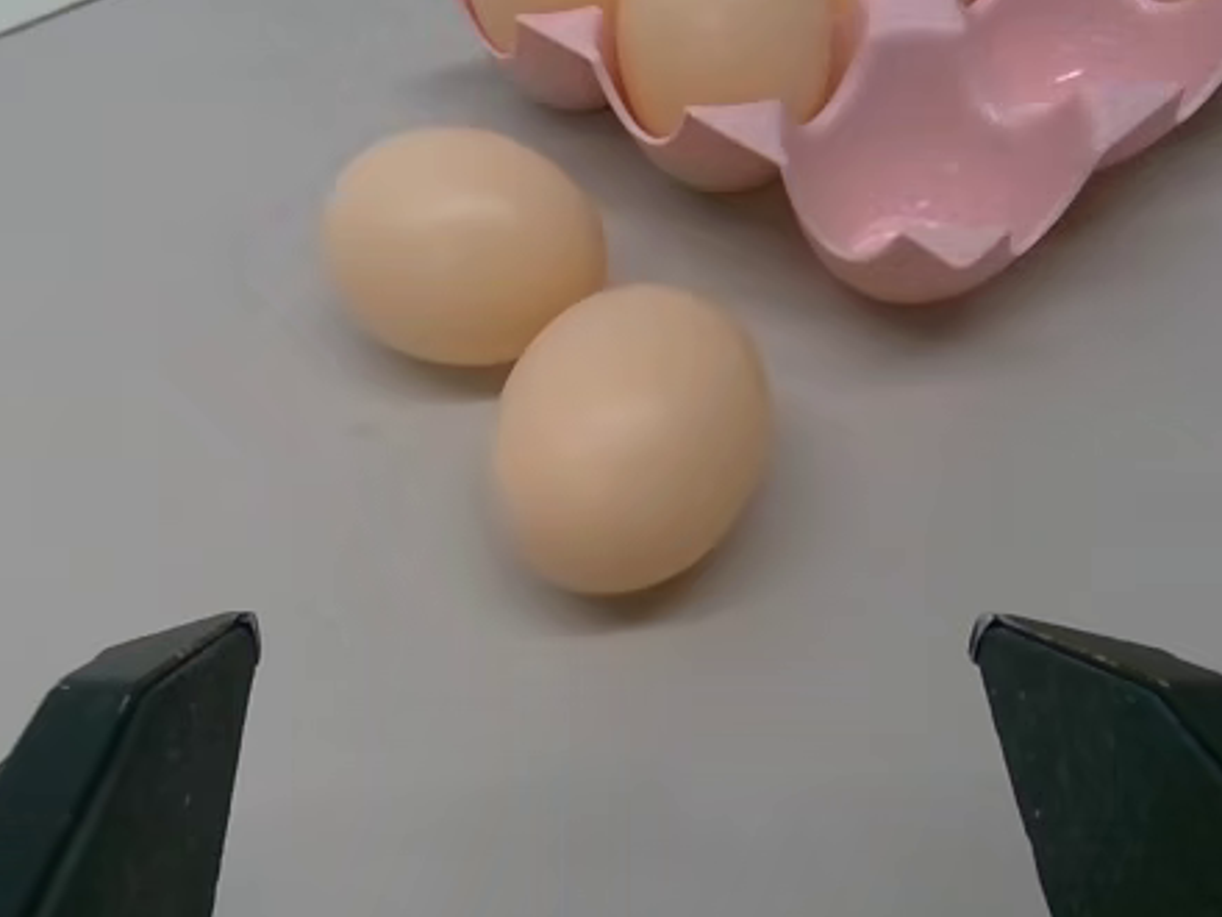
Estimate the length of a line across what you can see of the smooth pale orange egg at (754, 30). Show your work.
Real size ≈ 3.7 cm
Edges: (617, 30), (831, 30)
Size in pixels = 831 − 617 = 214 px
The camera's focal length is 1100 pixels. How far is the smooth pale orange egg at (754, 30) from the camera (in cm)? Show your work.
Distance = focal length × real size / size in pixels = 1100 × 3.7 / 214 = 19.0 cm
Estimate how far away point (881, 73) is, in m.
0.190
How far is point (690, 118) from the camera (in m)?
0.183
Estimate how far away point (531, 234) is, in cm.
17.3
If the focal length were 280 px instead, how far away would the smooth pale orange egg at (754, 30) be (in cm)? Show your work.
Distance = focal length × real size / size in pixels = 280 × 3.7 / 214 = 4.8 cm
